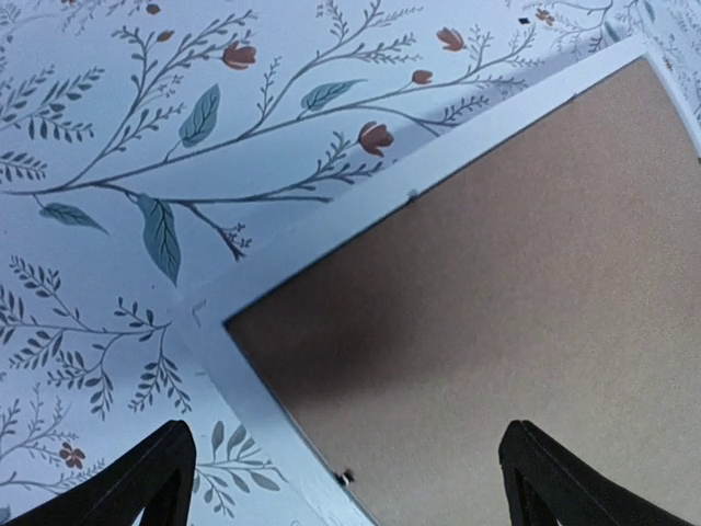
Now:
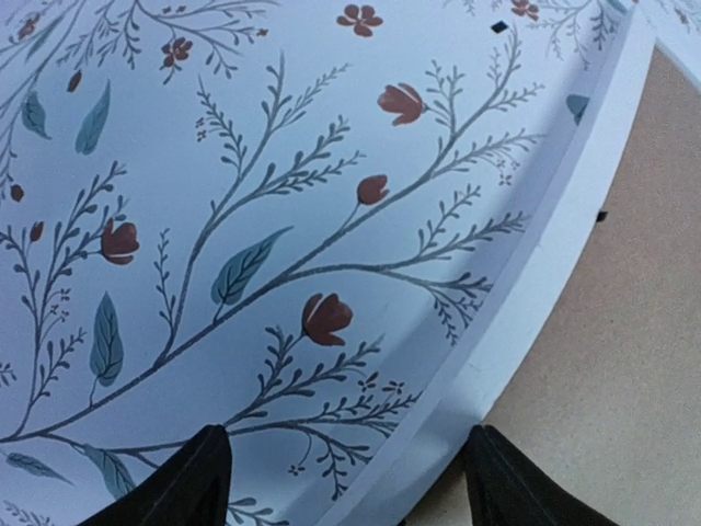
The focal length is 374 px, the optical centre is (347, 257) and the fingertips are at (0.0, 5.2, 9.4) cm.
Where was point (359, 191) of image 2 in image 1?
[414, 75]
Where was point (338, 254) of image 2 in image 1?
[393, 104]
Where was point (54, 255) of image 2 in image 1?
[176, 53]
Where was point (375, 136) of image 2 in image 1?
[430, 50]
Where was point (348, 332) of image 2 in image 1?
[388, 150]
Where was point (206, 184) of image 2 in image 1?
[316, 40]
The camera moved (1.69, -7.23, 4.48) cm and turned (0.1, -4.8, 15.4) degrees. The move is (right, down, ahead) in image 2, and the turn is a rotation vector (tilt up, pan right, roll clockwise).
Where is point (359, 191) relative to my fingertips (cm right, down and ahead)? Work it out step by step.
Match in image 1: (414, 75)
Lens distortion: too large to triangulate
Depth by eye ≈ 11.3 cm
Right of the camera = (x - centre x) * depth / focal length = (359 - 347) * 11.3 / 374 = 0.4 cm
Down from the camera = (y - centre y) * depth / focal length = (191 - 257) * 11.3 / 374 = -2.0 cm
From the fingertips = (right, down, depth) - fingertips = (0.4, -2.0, 11.3) - (0.0, 5.2, 9.4) = (0.4, -7.2, 1.9) cm
If I closed now, would that point be between the fingertips? no
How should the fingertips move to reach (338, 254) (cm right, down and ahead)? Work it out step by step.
Match in image 1: (393, 104)
Lens distortion: too large to triangulate
Depth by eye ≈ 11.1 cm
Right of the camera = (x - centre x) * depth / focal length = (338 - 347) * 11.1 / 374 = -0.3 cm
Down from the camera = (y - centre y) * depth / focal length = (254 - 257) * 11.1 / 374 = -0.1 cm
From the fingertips = (right, down, depth) - fingertips = (-0.3, -0.1, 11.1) - (0.0, 5.2, 9.4) = (-0.3, -5.3, 1.7) cm
If I closed now, would that point be between the fingertips? no
